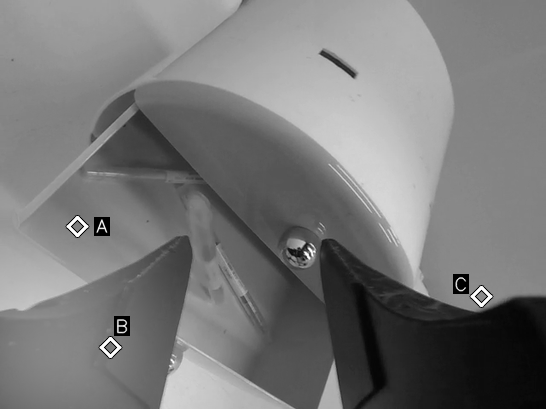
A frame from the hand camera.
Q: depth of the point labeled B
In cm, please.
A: About 7.8 centimeters
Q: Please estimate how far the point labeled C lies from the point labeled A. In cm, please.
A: About 76.6 centimeters
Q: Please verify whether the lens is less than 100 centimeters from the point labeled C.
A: Yes
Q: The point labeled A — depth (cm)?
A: About 20.7 centimeters
